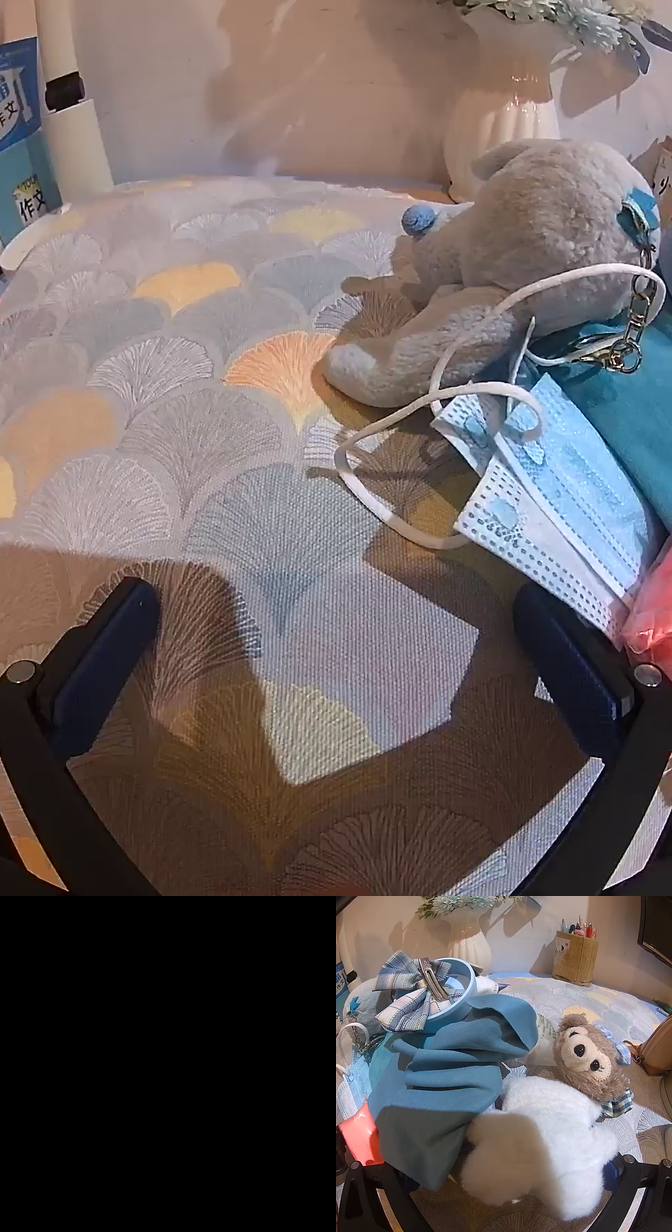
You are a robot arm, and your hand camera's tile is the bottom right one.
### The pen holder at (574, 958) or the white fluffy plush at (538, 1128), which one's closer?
The white fluffy plush

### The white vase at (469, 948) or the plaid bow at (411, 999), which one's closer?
The plaid bow

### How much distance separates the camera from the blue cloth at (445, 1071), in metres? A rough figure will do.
0.08 metres

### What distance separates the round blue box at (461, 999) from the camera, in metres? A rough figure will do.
0.09 metres

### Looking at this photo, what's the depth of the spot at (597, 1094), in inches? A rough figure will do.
3 inches

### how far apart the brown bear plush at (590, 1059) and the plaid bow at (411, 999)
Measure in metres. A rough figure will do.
0.11 metres

